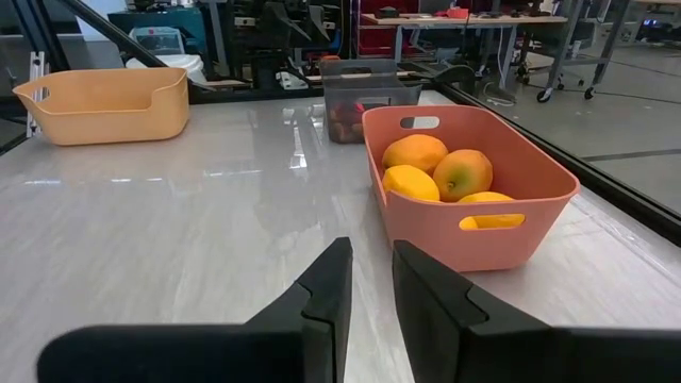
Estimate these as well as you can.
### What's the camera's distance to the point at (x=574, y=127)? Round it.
The depth is 289cm.

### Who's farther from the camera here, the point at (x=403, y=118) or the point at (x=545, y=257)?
Farther: the point at (x=403, y=118)

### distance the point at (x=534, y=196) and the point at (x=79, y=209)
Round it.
roughly 45cm

